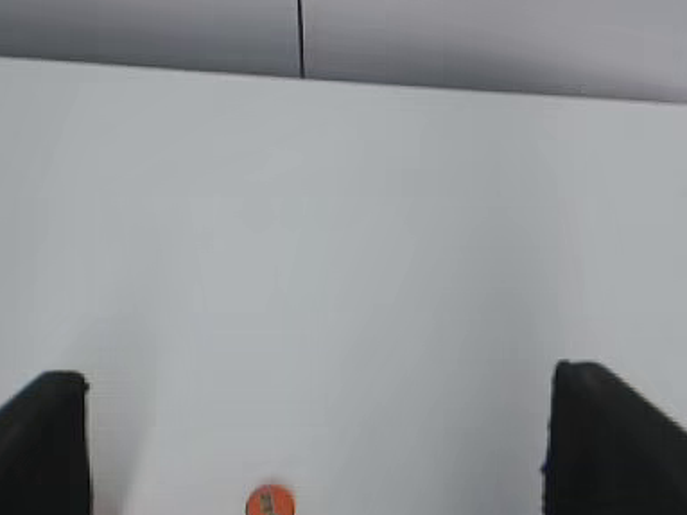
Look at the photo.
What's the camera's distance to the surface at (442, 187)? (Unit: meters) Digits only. 0.649
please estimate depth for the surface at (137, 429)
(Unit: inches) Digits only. 22.3
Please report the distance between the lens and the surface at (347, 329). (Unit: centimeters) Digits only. 59.8
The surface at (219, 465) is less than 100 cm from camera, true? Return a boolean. true
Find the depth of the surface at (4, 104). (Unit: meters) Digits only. 0.683
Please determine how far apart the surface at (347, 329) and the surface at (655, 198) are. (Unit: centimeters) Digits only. 24.7
